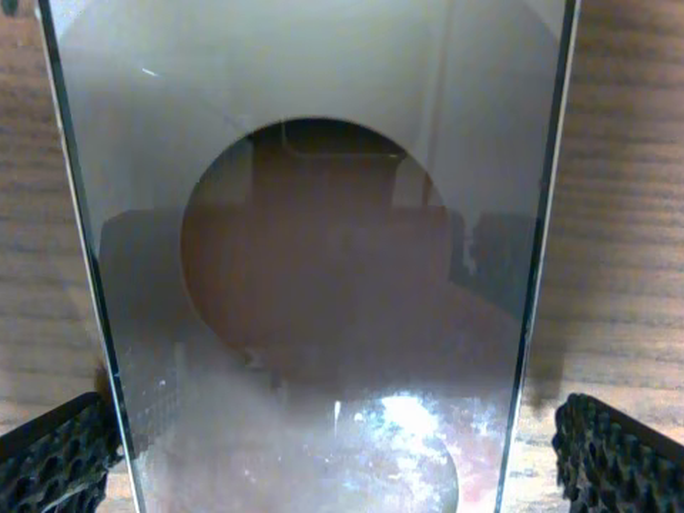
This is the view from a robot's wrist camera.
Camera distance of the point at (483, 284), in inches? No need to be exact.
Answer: ~3 in
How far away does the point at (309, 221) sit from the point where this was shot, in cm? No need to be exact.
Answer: ~8 cm
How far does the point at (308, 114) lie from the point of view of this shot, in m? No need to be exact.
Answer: ~0.07 m
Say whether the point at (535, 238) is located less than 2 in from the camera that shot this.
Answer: No
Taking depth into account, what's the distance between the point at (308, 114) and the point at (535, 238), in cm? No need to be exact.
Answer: ~4 cm
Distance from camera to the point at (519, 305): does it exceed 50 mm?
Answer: Yes
